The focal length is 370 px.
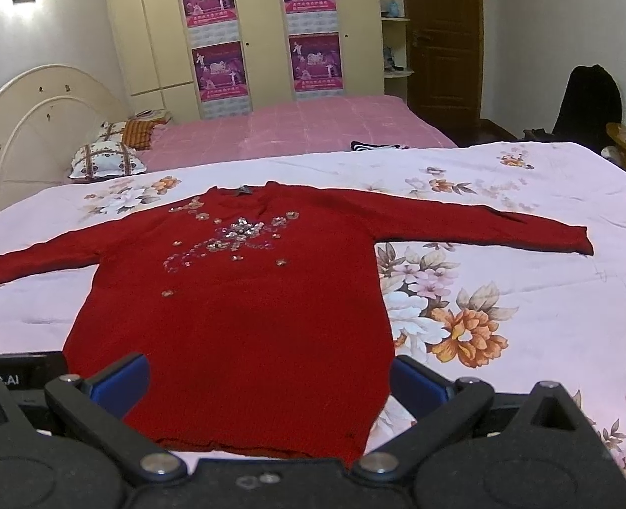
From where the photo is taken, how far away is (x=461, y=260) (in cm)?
51.7

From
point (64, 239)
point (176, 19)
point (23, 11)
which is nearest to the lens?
point (64, 239)

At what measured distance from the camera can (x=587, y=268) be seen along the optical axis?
0.478 m

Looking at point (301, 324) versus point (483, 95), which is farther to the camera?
point (483, 95)

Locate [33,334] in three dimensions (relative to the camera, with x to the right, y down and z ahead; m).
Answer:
(-0.400, 0.114, 0.415)

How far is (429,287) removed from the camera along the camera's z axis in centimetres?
47.6

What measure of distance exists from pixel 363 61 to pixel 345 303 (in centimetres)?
274.0

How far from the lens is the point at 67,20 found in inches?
62.52

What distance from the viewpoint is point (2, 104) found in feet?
3.602

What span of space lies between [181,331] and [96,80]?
2.340 meters

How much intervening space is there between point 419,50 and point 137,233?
3.276 m

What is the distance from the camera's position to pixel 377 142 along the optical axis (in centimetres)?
154.8

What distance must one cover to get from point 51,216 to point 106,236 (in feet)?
0.853

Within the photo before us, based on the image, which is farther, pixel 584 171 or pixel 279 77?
pixel 279 77

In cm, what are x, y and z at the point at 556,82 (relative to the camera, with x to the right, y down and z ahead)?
(194.3, -134.8, 222.0)

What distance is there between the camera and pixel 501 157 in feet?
2.626

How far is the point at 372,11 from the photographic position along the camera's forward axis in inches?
94.53
